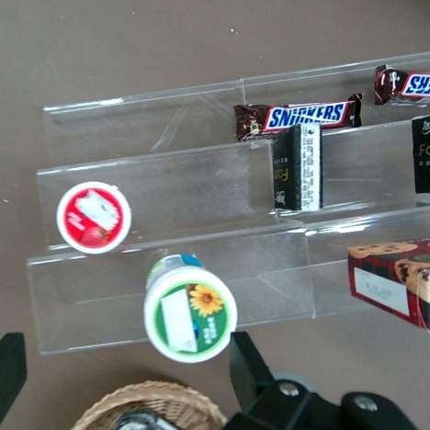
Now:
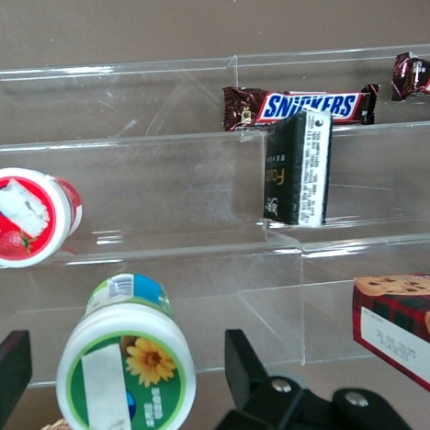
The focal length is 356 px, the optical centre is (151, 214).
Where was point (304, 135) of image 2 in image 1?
[300, 141]
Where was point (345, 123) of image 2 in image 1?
[337, 127]
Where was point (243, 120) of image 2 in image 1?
[252, 131]
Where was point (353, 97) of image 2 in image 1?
[341, 105]
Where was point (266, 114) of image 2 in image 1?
[271, 124]
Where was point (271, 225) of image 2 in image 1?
[281, 213]
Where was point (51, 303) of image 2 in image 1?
[119, 281]
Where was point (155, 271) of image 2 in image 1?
[195, 252]
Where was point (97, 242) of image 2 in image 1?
[143, 236]
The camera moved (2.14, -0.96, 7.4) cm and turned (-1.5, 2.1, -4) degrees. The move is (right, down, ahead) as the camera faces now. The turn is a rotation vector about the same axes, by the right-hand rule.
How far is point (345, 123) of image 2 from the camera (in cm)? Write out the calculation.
Match in image 1: (337, 127)
Lens distortion: small
With the camera's turn undone = (337, 127) rotated by (1.5, -2.1, 4) degrees = (328, 131)
Disparity in x = 328 − 345 = -17 px
Pixels from centre = 328 − 151 = 177 px
Depth = (focal length × move right − pixels from centre × move ahead) / disparity = (356 × 2.14 − 177 × 7.4) / (-17) = (761.84 − 1309.8) / (-17) = -547.96 / (-17) = 32.2 cm
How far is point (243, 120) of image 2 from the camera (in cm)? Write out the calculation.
Match in image 1: (252, 131)
Lens distortion: small
With the camera's turn undone = (252, 131) rotated by (1.5, -2.1, 4) degrees = (244, 129)
Disparity in y = 129 − 120 = 9 px, too small to triangulate
Estimated depth ≈ 32.6 cm
